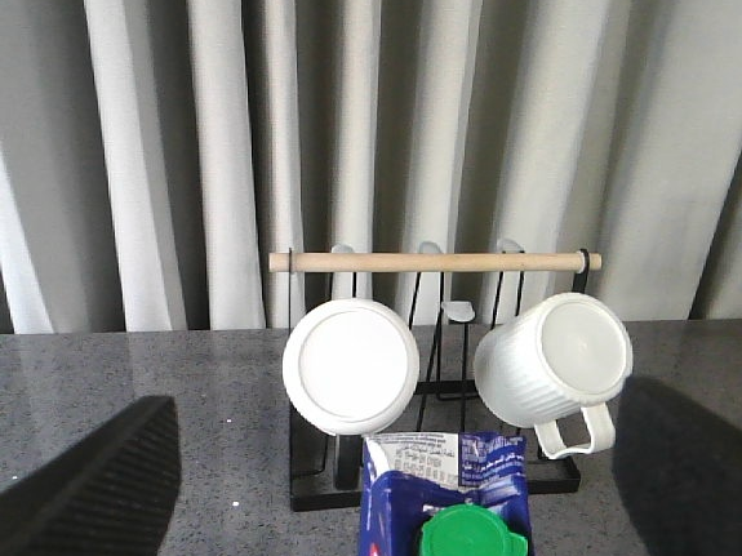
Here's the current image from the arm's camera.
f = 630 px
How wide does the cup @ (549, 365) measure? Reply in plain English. In reality, the cup @ (549, 365) is 10.9 centimeters wide.
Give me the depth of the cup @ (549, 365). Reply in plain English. The camera sees the cup @ (549, 365) at a depth of 40.7 centimeters.
